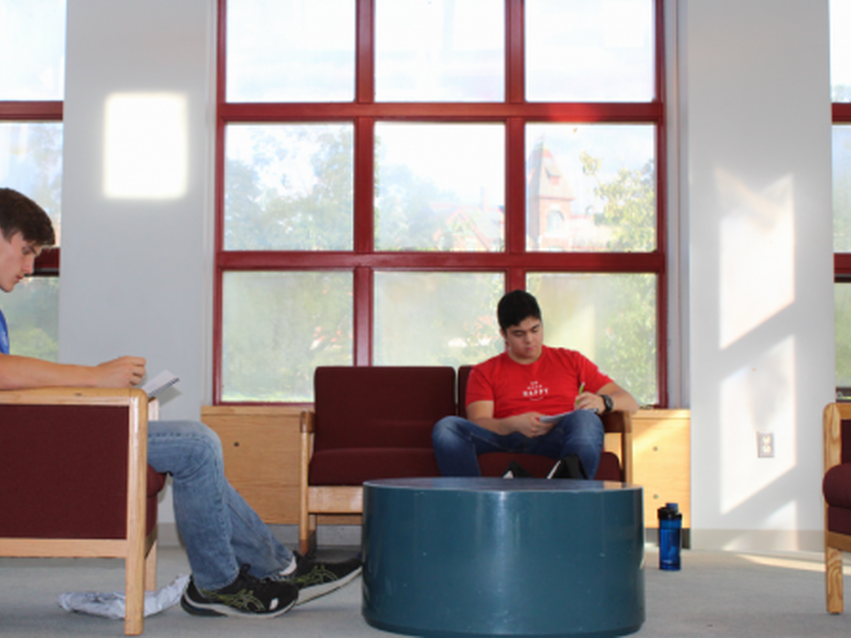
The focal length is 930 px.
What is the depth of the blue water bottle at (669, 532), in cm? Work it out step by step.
Edge pixels: (669, 502), (669, 570)
Real size ≈ 26.6 cm
Size in the image = 570 - 502 = 68 px
Distance = focal length · real size / size in the image = 930 · 26.6 / 68 = 363.8 cm
